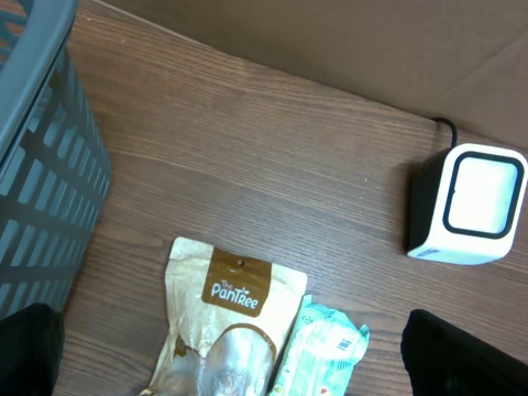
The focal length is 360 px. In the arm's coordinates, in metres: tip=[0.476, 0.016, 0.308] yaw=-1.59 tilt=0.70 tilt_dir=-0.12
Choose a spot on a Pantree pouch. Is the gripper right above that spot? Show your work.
Pantree pouch: pixel (229, 308)
Spot straight below the gripper: (204, 297)
Error right in the image ≈ 0.026 m
Error up in the image ≈ -0.010 m
Image right, in the arm's axes = (cos(yaw), sin(yaw)) = (cos(-1.59), sin(-1.59)) = (-0.019, -1.000)
Image up, in the arm's axes = (-sin(yaw), cos(yaw)) = (1.000, -0.019)
Move = error right * image right + error up * image up = 0.026 * (-0.019, -1.000) + (-0.010) * (1.000, -0.019) = (-0.010, -0.026) m
Target = tip + move = (0.476, 0.016) + (-0.010, -0.026) = (0.466, -0.010) m
Length of the move = sqrt((-0.010)^2 + (-0.026)^2) = 0.028 m
Lined up (within 0.02 m)? 0.028 >= 0.02, so no
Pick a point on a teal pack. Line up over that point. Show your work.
Teal pack: pixel (323, 347)
Spot straight below the gripper: (204, 297)
Error right in the image ≈ 0.127 m
Error up in the image ≈ -0.050 m
Image right, in the arm's axes = (cos(yaw), sin(yaw)) = (cos(-1.59), sin(-1.59)) = (-0.019, -1.000)
Image up, in the arm's axes = (-sin(yaw), cos(yaw)) = (1.000, -0.019)
Move = error right * image right + error up * image up = 0.127 * (-0.019, -1.000) + (-0.050) * (1.000, -0.019) = (-0.052, -0.126) m
Target = tip + move = (0.476, 0.016) + (-0.052, -0.126) = (0.424, -0.110) m
Length of the move = sqrt((-0.052)^2 + (-0.126)^2) = 0.136 m
Lined up to begin with (within 0.02 m)? 0.136 >= 0.02, so no
